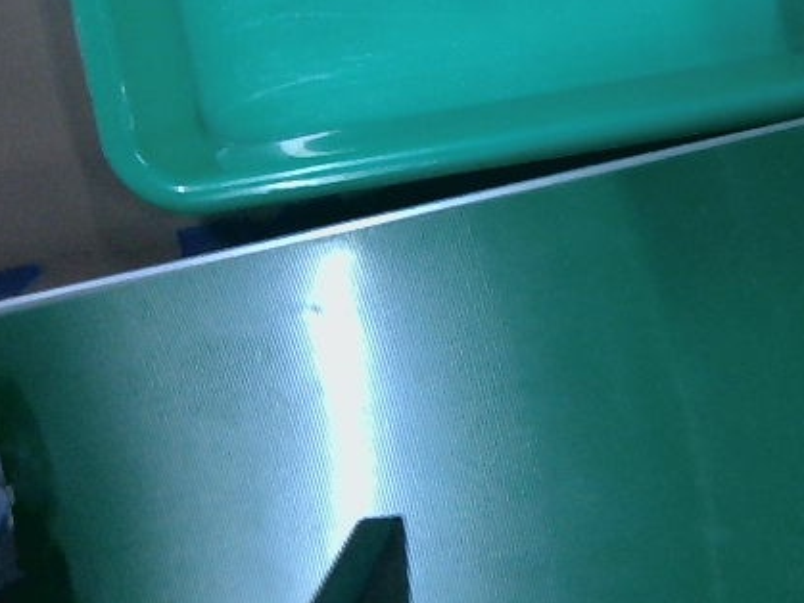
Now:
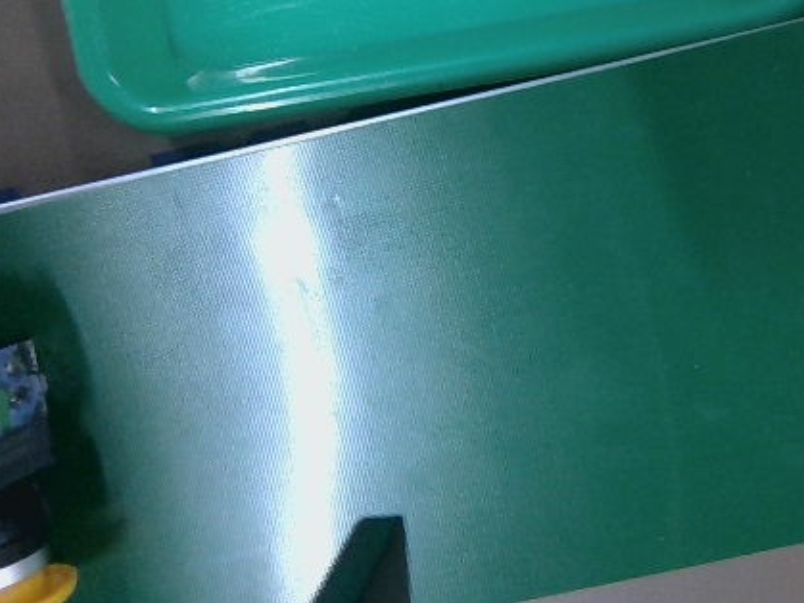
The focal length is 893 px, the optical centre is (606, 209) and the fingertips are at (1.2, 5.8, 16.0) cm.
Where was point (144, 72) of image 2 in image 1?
[172, 148]
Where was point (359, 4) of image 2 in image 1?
[395, 75]
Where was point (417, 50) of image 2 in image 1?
[455, 125]
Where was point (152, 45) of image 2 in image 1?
[180, 120]
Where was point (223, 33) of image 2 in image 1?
[253, 106]
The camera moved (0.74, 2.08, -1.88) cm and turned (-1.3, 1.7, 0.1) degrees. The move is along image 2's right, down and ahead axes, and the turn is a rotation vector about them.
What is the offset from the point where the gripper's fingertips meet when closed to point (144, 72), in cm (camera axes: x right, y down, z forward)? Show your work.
Same point in image 1: (172, 148)
Lens distortion: small
With the camera's turn undone = (172, 148) rotated by (1.3, -1.7, -0.1) degrees = (138, 127)
Shift in y = 127 - 72 = 55 px
Pixels from centre = 127 - 209 = -82 px
Depth = (focal length * move down - pixels from centre * move ahead) / shift = (893 * 2.08 - (-82) * (-1.88)) / 55 = (1857.44 - 154.16) / 55 = 1703.28 / 55 = 31.0 cm
Right of the camera = (x - centre x) * depth / focal length = (144 - 606) * 31.0 / 893 = -16.0 cm
Down from the camera = (y - centre y) * depth / focal length = (72 - 209) * 31.0 / 893 = -4.8 cm
From the fingertips = (right, down, depth) - fingertips = (-16.0, -4.8, 31.0) - (1.2, 5.8, 16.0) = (-17.2, -10.6, 15.0) cm
Between the fingers? no
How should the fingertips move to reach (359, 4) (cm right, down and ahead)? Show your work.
Same point in image 1: (395, 75)
Lens distortion: small
With the camera's turn undone = (395, 75) rotated by (1.3, -1.7, -0.1) degrees = (366, 54)
Shift in y = 54 - 4 = 50 px
Pixels from centre = 54 - 209 = -155 px
Depth = (focal length * move down - pixels from centre * move ahead) / shift = (893 * 2.08 - (-155) * (-1.88)) / 50 = (1857.44 - 291.4) / 50 = 1566.04 / 50 = 31.3 cm
Right of the camera = (x - centre x) * depth / focal length = (359 - 606) * 31.3 / 893 = -8.7 cm
Down from the camera = (y - centre y) * depth / focal length = (4 - 209) * 31.3 / 893 = -7.2 cm
From the fingertips = (right, down, depth) - fingertips = (-8.7, -7.2, 31.3) - (1.2, 5.8, 16.0) = (-9.9, -13.0, 15.3) cm
Between the fingers? no
